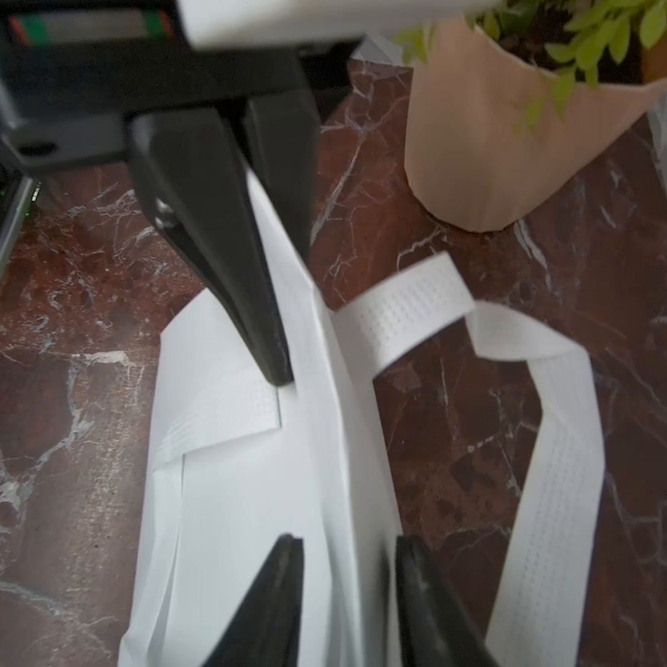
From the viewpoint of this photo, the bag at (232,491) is 16.6cm away.
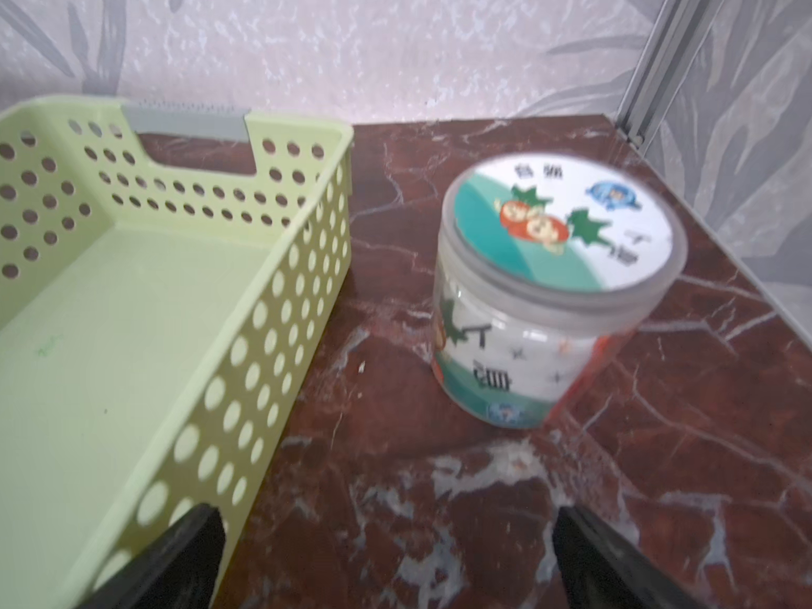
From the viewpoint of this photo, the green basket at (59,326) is 21.3cm away.
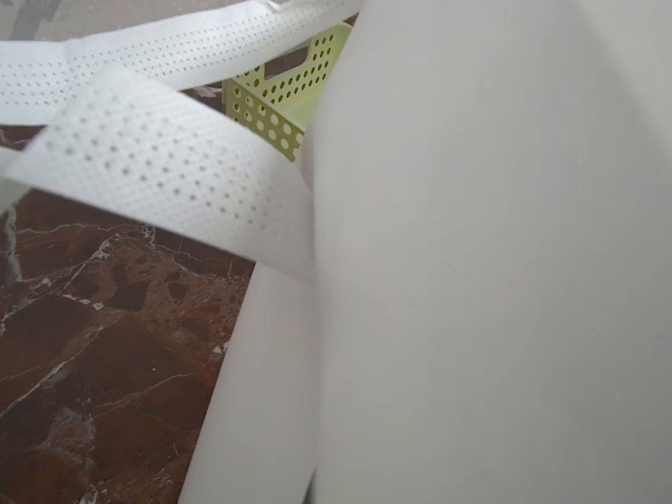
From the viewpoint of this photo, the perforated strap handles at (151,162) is 6.6cm away.
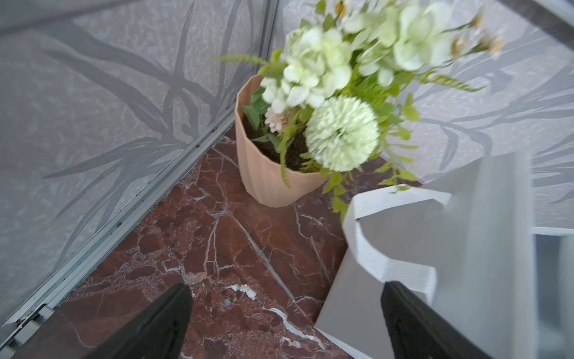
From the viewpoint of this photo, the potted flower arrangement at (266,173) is 29.1cm away.
